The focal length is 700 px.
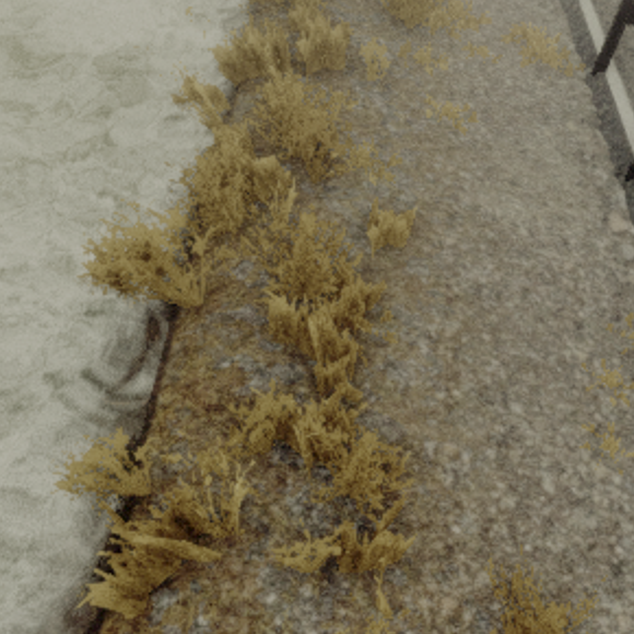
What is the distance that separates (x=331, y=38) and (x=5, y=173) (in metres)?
2.99

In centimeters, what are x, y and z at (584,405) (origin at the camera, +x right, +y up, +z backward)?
(183, -60, -449)

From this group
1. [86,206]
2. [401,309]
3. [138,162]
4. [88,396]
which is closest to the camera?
[88,396]

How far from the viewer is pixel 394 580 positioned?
3512mm

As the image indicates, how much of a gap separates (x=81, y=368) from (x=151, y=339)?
46 cm

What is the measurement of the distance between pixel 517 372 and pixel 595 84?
4.59m

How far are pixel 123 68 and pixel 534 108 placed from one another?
3.97 meters

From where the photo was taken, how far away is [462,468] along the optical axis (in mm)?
4037

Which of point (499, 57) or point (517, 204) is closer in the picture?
point (517, 204)

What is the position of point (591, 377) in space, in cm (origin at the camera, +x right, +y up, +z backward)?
(195, -42, -468)

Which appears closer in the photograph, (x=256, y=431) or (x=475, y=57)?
(x=256, y=431)

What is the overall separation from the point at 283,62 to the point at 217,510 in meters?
4.66

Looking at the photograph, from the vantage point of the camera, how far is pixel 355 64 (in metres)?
7.25

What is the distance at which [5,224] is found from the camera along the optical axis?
5.78 m

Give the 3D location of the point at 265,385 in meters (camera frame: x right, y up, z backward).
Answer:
(-0.28, -0.44, -4.36)

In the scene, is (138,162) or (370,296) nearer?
(370,296)

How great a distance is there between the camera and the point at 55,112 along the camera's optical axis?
683 cm

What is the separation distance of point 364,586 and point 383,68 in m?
5.40

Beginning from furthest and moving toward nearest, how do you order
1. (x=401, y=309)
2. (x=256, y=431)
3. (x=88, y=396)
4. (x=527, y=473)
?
1. (x=401, y=309)
2. (x=88, y=396)
3. (x=527, y=473)
4. (x=256, y=431)

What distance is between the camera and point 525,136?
683cm

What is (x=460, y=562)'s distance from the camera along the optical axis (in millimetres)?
3603

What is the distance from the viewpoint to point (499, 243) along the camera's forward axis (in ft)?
18.4

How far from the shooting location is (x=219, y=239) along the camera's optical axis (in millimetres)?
5428
